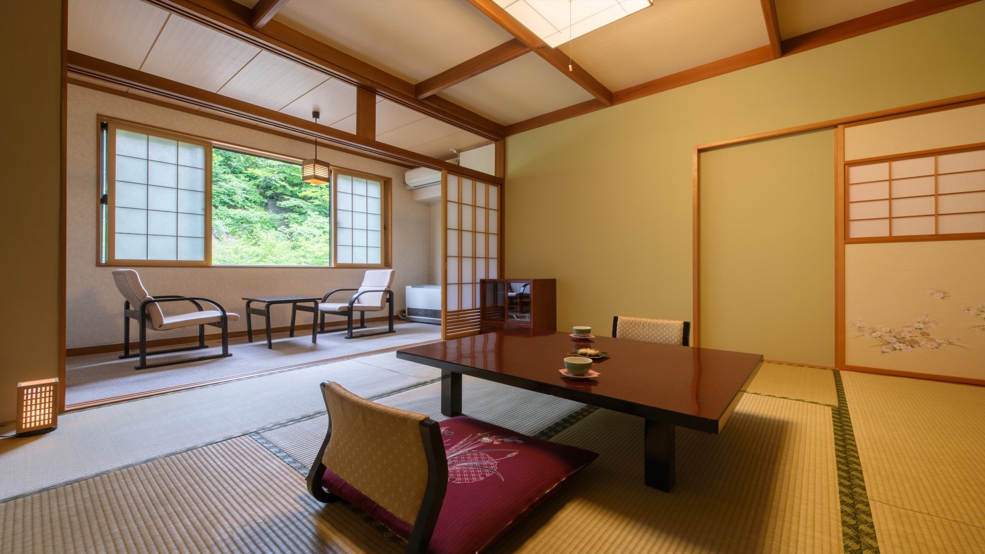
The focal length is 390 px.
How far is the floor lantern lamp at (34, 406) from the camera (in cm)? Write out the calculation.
Edges: (37, 380), (37, 434)
True size ≈ 26.7 cm
Size in the image = 434 - 380 = 54 px
Distance = focal length · true size / size in the image = 390 · 26.7 / 54 = 192.8 cm
